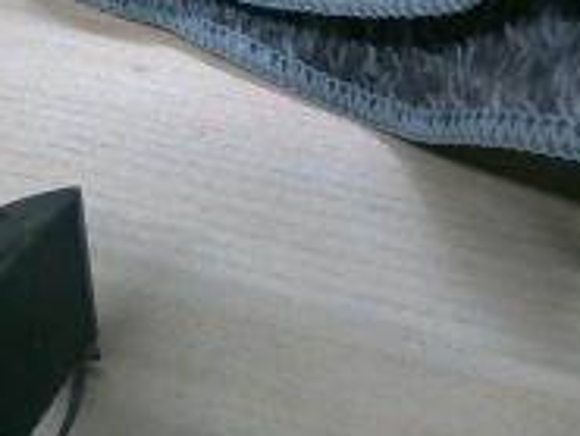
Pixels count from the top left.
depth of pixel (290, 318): 0.101 m
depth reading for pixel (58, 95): 0.120 m
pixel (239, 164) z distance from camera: 0.112 m
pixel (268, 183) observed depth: 0.111 m
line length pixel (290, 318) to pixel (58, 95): 0.057 m
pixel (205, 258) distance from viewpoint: 0.106 m
